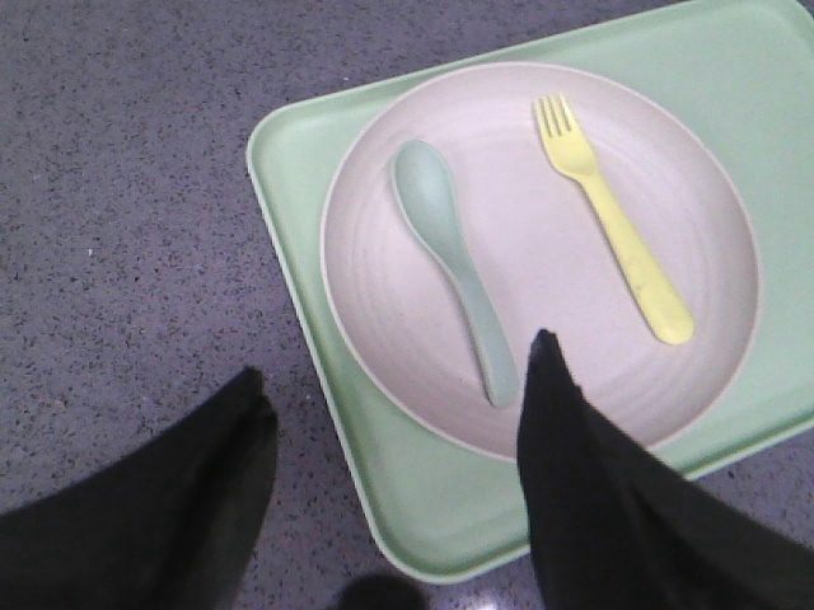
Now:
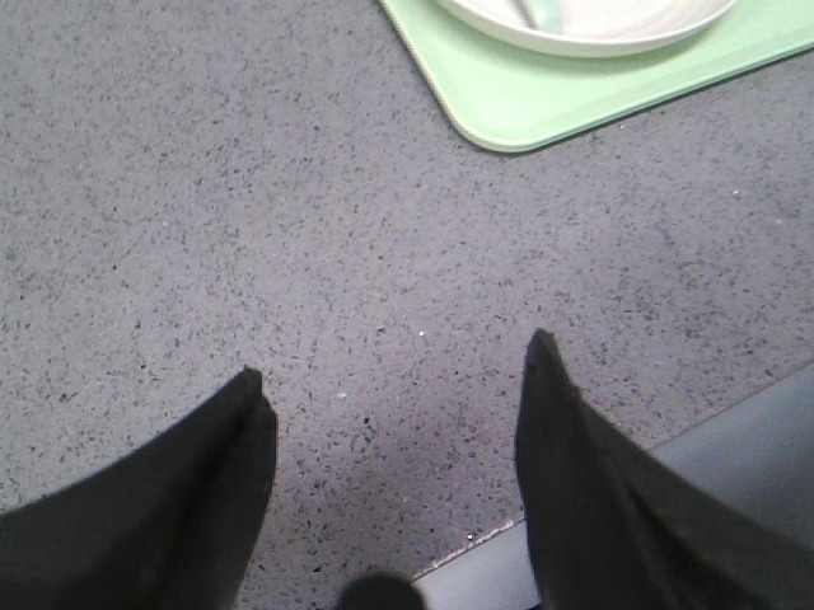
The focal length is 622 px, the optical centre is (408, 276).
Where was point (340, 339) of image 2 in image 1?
out of view
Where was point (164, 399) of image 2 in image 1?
out of view
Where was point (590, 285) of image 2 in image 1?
out of view
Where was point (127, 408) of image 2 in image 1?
out of view
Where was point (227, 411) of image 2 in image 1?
on the gripper
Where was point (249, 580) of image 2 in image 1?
out of view
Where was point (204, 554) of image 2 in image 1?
on the gripper
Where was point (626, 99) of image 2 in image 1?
hidden
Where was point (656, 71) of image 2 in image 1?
hidden
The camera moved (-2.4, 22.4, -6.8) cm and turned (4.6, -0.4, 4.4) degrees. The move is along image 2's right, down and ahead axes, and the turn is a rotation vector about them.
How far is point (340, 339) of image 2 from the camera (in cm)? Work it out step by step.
Match in image 1: out of view, so can't triangulate
Depth ≈ 28.8 cm
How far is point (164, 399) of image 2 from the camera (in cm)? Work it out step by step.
Match in image 1: out of view, so can't triangulate
Depth ≈ 27.2 cm
